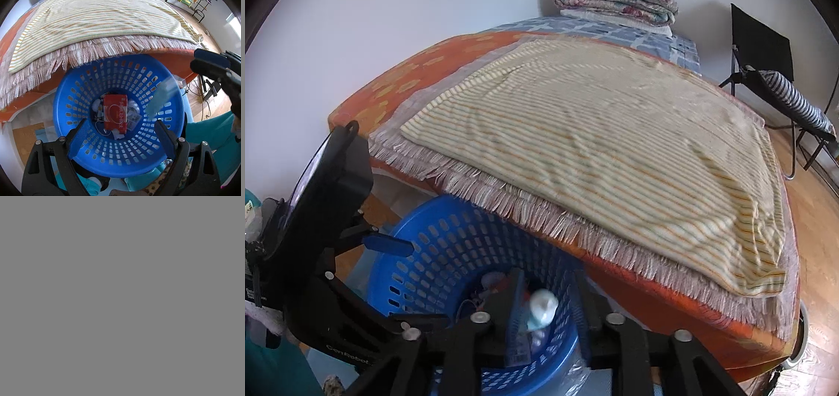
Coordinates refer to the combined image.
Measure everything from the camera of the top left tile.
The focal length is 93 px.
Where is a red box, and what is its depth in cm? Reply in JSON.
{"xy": [115, 113], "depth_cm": 27.2}
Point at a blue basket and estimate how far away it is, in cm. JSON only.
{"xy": [119, 164], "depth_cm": 15.0}
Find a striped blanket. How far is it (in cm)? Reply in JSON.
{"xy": [96, 22], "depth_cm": 11.2}
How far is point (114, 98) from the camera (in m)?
0.268
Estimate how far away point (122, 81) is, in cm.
30.8
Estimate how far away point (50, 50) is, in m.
0.090
